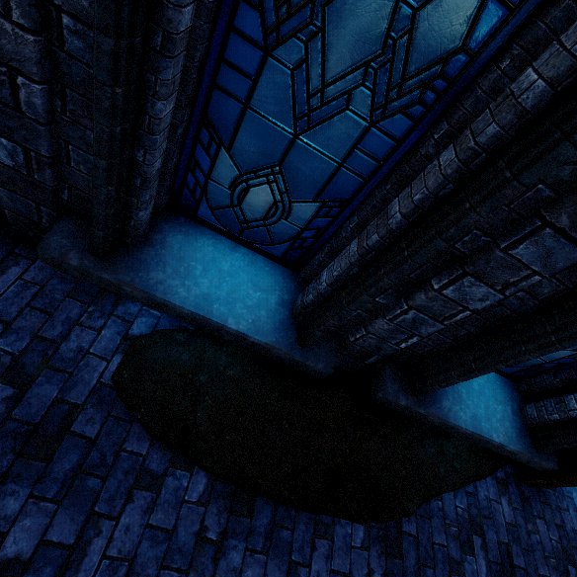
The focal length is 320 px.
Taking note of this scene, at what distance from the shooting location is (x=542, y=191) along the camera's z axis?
1629 mm

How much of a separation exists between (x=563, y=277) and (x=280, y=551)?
2.80 meters

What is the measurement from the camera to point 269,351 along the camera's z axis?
8.85 feet

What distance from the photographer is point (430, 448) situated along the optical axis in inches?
134

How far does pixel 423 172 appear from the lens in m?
1.78

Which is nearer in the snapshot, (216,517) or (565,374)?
(216,517)

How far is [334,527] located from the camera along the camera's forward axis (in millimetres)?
2742

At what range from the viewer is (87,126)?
1.81 meters

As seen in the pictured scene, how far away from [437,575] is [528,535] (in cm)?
156

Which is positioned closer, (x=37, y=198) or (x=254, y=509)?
(x=37, y=198)

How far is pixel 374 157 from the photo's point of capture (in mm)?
2052

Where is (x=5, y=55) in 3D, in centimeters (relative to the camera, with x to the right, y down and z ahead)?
(-139, -115, 152)

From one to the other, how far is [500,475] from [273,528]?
3095 millimetres

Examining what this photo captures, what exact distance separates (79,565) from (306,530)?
1.61 m

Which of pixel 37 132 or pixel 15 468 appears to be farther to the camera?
pixel 15 468

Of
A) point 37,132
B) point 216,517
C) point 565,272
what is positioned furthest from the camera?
point 216,517

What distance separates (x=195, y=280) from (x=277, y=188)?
3.23 feet

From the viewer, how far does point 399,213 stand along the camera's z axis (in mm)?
1836

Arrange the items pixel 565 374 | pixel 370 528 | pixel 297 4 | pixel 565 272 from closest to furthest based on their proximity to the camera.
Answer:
1. pixel 297 4
2. pixel 565 272
3. pixel 370 528
4. pixel 565 374

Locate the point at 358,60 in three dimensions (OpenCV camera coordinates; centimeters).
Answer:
(37, -122, 167)

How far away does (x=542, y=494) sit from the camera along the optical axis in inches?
163

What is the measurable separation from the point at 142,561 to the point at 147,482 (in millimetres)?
441

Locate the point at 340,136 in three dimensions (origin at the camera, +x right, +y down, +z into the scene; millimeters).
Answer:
(326, -962, 1988)
